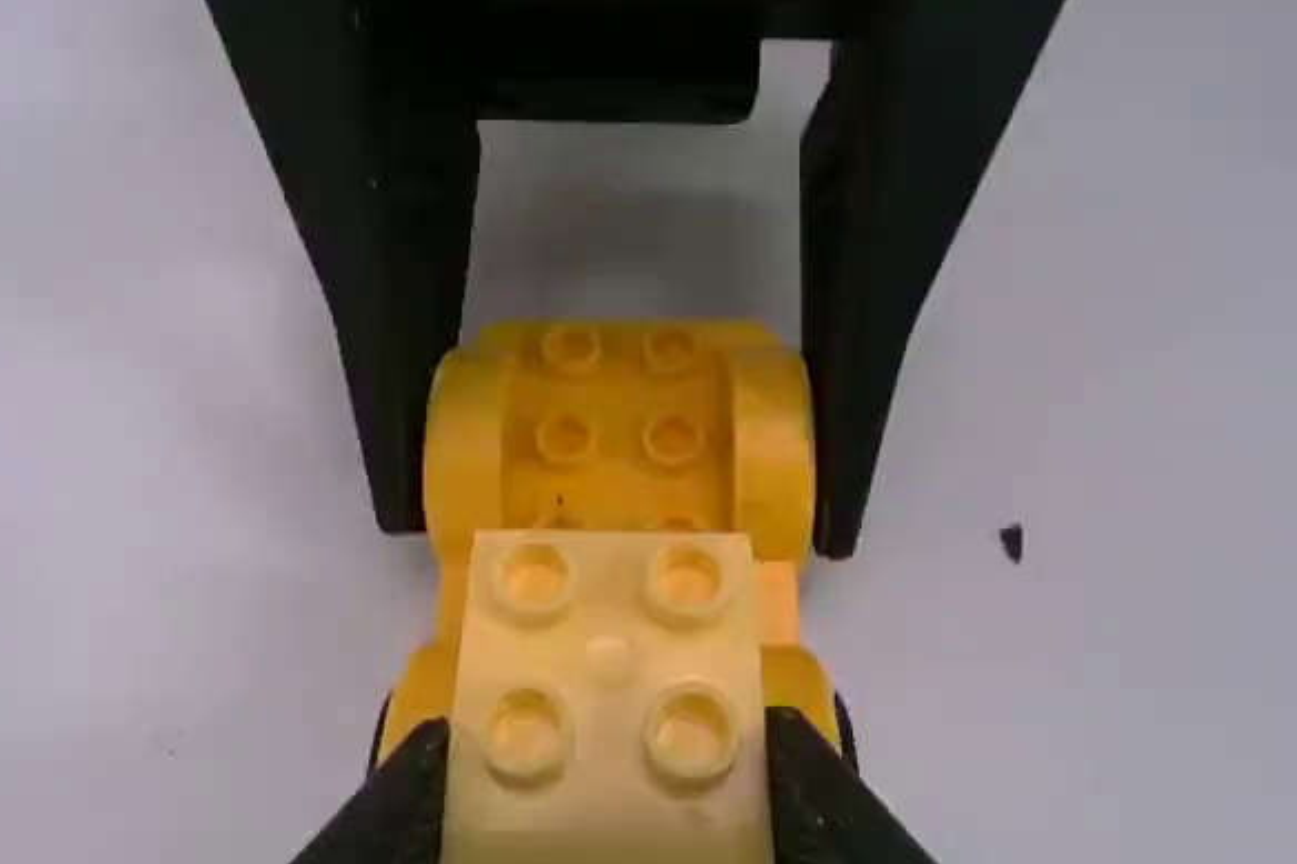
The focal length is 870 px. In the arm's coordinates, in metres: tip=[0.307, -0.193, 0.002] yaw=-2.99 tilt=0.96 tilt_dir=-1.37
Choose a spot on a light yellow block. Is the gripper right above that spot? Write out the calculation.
Light yellow block: at (609, 785)
Where the gripper would land: (609, 762)
Offset right in the picture ≈ 0.002 m
Offset up in the picture ≈ -0.003 m
Picture right, in the arm's axes = (cos(yaw), sin(yaw)) = (cos(-2.99), sin(-2.99)) = (-0.989, -0.151)
Picture up, in the arm's axes = (-sin(yaw), cos(yaw)) = (0.151, -0.989)
Move = offset right × picture right + offset up × picture up = 0.002 × (-0.989, -0.151) + (-0.003) × (0.151, -0.989) = (-0.002, 0.003) m
Target = tip + move = (0.307, -0.193) + (-0.002, 0.003) = (0.305, -0.190) m
Length of the move = √((-0.002)² + 0.003²) = 0.004 m
Lined up (within 0.02 m)? 0.004 < 0.02, so yes
